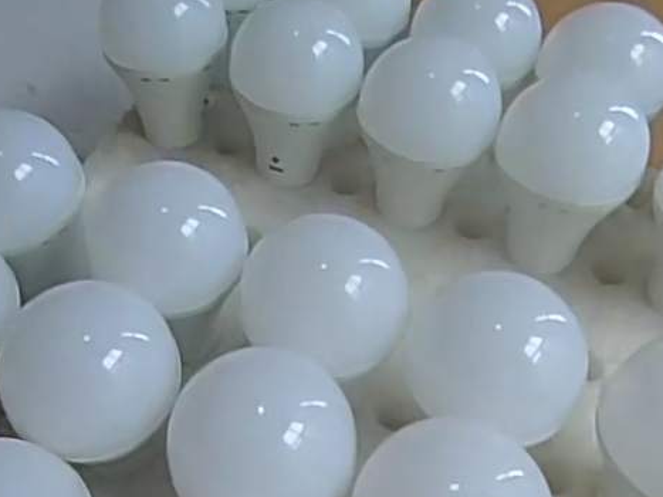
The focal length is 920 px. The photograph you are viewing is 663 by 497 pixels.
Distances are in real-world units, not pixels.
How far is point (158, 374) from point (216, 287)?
4.8cm

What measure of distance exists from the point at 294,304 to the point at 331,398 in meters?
0.043

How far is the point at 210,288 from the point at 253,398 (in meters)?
0.068

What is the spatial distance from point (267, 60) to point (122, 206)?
0.388 feet

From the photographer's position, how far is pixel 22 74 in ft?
2.200

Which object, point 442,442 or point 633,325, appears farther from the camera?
point 633,325

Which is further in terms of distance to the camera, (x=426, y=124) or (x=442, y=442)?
(x=426, y=124)

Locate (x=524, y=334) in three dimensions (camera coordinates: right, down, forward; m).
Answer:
(0.070, 0.031, 0.340)

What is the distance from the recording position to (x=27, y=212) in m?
0.382

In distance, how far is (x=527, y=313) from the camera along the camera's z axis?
0.345m

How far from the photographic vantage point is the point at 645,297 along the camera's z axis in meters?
0.466

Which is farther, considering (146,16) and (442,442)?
(146,16)

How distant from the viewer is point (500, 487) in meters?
0.303

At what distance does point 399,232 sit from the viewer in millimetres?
481

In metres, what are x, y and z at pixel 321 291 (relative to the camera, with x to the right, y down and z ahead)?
(-0.004, 0.017, 0.352)

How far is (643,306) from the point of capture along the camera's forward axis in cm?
46.3

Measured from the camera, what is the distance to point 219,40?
475mm

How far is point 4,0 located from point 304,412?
55.9 cm

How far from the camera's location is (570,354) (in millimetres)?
342

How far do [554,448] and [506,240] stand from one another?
0.117 m

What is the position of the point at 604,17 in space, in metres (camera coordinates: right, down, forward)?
(0.136, -0.116, 0.476)
